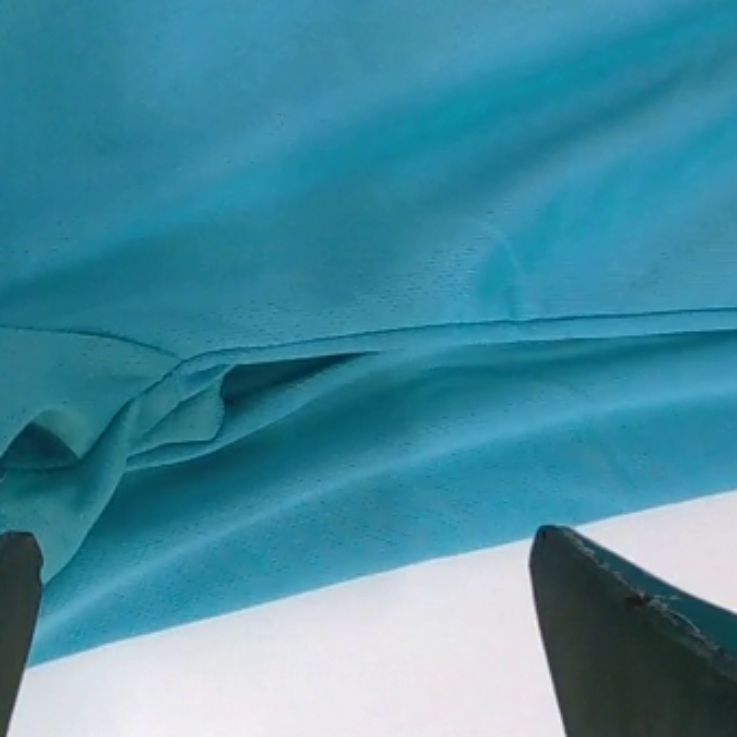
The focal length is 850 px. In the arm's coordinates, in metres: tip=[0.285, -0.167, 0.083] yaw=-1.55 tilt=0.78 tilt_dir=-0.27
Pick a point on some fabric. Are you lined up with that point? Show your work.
Fabric: at (245, 258)
Going straight down, the gripper lands at: (218, 471)
Error right in the image ~ 0.007 m
Error up in the image ~ 0.051 m
Image right, in the arm's axes = (cos(yaw), sin(yaw)) = (cos(-1.55), sin(-1.55)) = (0.021, -1.000)
Image up, in the arm's axes = (-sin(yaw), cos(yaw)) = (1.000, 0.021)
Move = error right * image right + error up * image up = 0.007 * (0.021, -1.000) + 0.051 * (1.000, 0.021) = (0.051, -0.006) m
New position = tip + move = (0.285, -0.167) + (0.051, -0.006) = (0.336, -0.173) m
Distance to move = sqrt(0.051**2 + (-0.006)**2) = 0.051 m
Lined up (within 0.02 m)? 0.051 >= 0.02, so no
